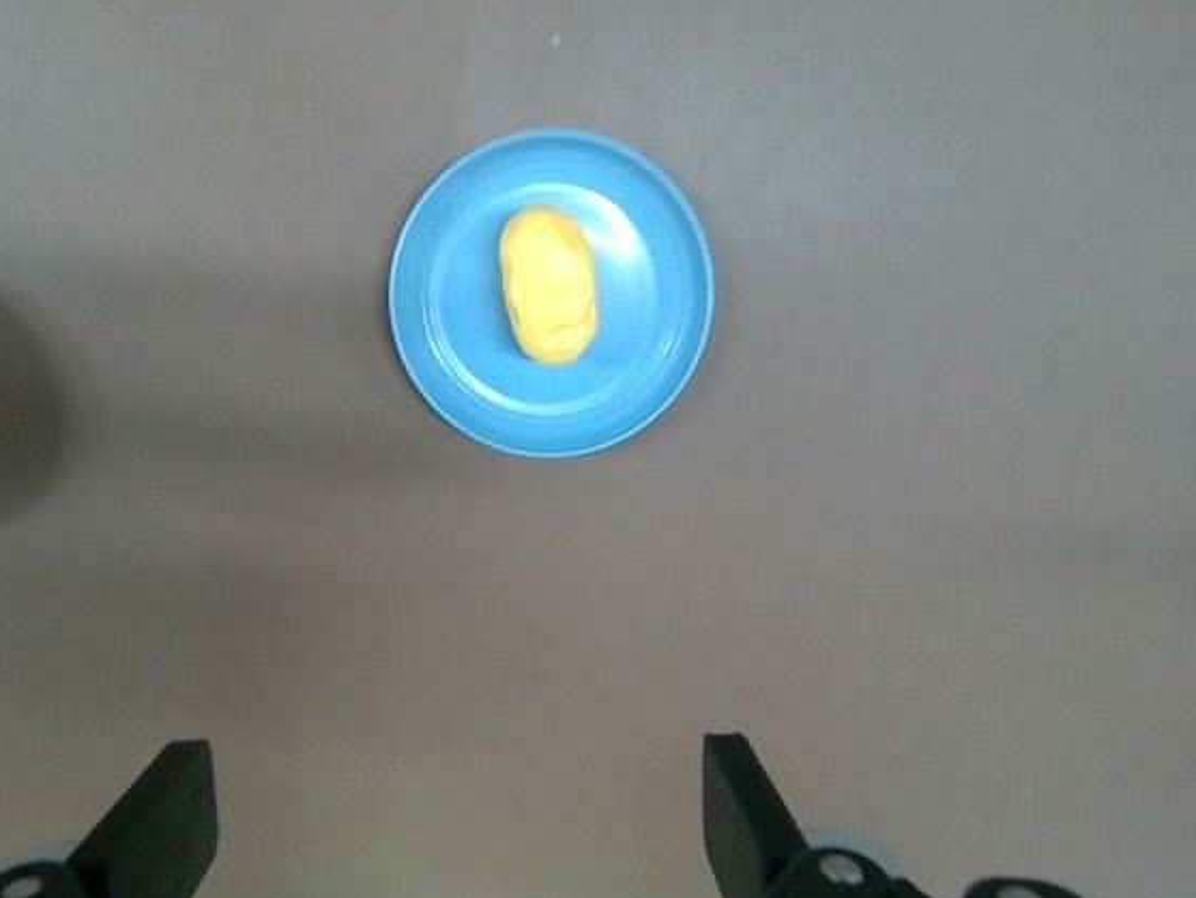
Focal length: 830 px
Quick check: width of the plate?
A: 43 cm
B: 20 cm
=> B
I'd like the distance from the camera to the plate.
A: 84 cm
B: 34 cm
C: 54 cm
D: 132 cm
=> C
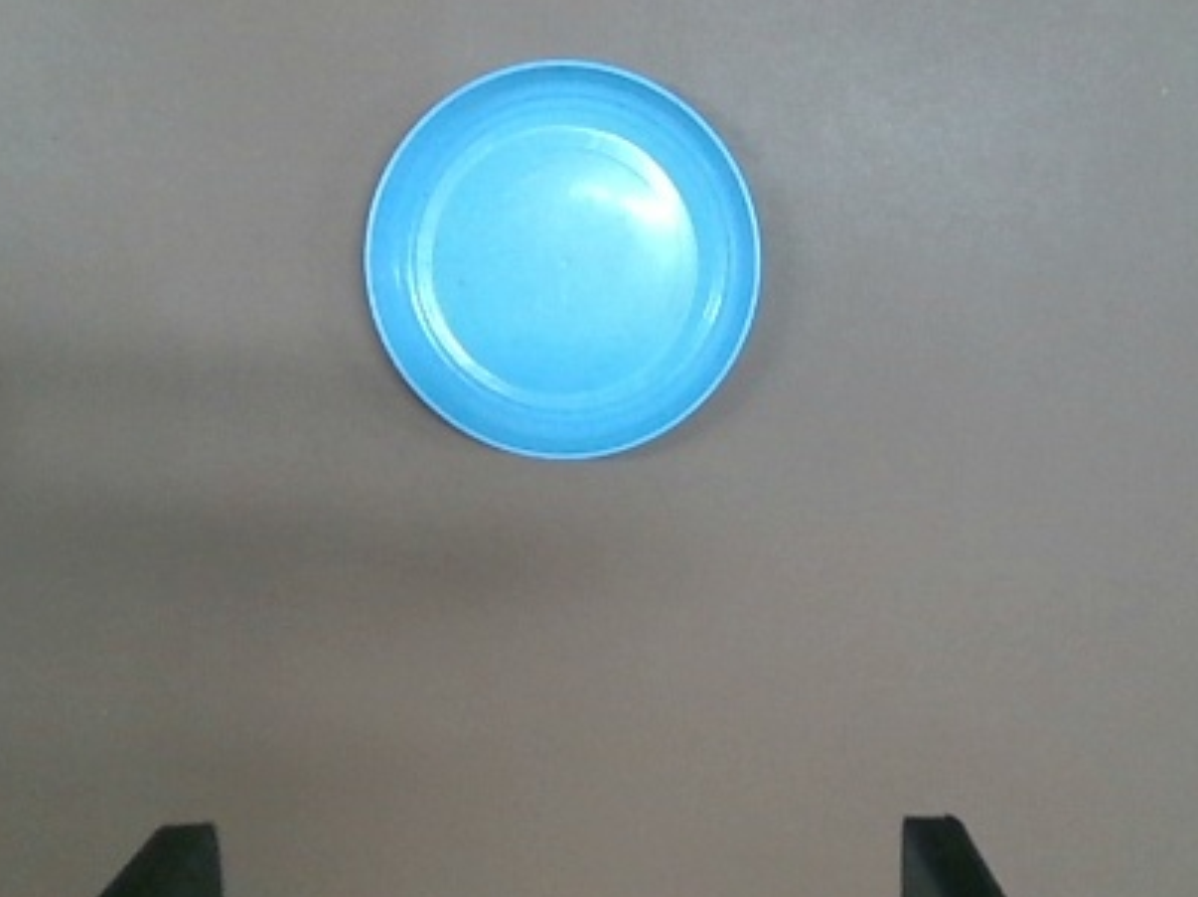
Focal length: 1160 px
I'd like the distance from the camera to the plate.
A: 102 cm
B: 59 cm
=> B
